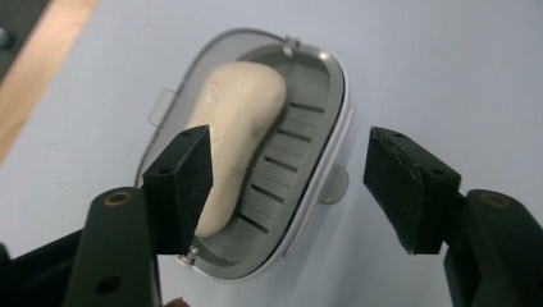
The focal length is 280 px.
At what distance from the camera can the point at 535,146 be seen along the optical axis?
7.01 inches

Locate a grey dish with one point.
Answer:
(314, 147)

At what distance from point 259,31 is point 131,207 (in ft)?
0.582

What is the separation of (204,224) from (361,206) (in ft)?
0.333

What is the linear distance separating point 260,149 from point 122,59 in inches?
5.26

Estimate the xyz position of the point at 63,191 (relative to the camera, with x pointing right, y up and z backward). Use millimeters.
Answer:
(-153, -28, -202)

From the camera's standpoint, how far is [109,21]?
8.84 inches

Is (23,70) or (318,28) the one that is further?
(23,70)

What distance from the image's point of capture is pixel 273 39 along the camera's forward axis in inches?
8.05

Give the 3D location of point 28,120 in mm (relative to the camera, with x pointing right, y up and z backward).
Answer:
(-189, 26, -215)

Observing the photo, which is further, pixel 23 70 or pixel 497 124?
pixel 23 70

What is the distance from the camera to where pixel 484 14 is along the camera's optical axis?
0.640 feet

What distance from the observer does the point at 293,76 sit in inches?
7.65

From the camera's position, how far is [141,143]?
203 millimetres

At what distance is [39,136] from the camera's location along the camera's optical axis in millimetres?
211

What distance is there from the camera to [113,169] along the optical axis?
201mm

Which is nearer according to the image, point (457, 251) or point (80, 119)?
point (457, 251)

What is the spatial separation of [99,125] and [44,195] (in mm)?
64
